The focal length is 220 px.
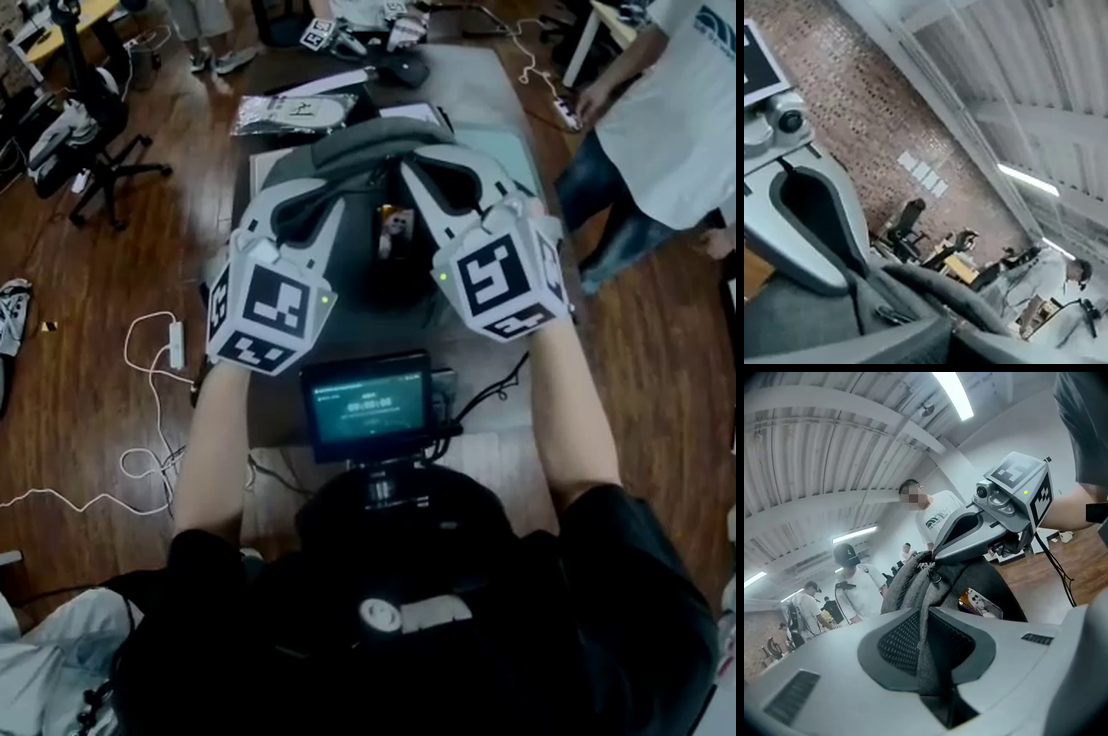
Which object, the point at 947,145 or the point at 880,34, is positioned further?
the point at 947,145

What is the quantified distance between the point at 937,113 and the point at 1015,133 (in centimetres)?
128.4

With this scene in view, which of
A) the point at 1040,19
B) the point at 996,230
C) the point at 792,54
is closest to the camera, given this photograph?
the point at 1040,19

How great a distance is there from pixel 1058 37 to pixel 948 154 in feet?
8.954

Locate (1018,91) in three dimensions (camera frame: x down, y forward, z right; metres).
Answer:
(-1.175, 2.615, 1.130)

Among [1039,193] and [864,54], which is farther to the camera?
[1039,193]

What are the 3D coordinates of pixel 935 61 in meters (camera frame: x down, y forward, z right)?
(-1.926, 3.424, 0.119)

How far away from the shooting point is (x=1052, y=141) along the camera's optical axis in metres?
2.795

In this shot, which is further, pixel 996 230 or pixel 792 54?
pixel 996 230

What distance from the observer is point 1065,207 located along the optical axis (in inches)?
144.29

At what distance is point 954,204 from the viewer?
4.587 metres

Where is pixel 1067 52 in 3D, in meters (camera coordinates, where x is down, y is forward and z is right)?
(-1.189, 1.640, 1.198)

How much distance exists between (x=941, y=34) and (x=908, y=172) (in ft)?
7.191

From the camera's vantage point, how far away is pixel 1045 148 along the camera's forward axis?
3.075 m

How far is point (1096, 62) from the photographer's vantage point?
1.471 meters

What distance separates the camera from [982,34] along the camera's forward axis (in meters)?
2.265

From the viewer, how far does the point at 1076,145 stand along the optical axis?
2467mm

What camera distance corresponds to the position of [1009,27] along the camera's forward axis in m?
1.912

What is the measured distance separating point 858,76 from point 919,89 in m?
0.899

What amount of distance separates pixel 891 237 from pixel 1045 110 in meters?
2.878

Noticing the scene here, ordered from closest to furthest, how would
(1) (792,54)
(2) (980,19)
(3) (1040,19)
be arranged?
(3) (1040,19) → (2) (980,19) → (1) (792,54)

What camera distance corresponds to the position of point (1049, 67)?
1935 millimetres

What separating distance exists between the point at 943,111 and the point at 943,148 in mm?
695
